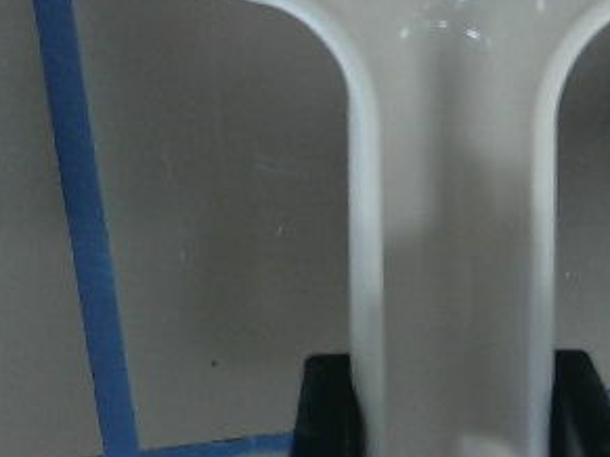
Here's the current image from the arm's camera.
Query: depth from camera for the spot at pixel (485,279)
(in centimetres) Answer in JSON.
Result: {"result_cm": 14.7}
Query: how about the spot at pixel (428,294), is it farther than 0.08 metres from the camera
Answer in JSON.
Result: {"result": true}
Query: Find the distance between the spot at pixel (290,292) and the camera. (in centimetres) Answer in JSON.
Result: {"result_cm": 27.7}
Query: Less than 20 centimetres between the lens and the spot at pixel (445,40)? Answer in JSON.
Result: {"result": true}
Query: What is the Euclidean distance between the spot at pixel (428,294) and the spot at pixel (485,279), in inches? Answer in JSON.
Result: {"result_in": 0.3}
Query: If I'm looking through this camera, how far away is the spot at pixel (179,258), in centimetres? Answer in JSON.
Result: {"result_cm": 27.4}
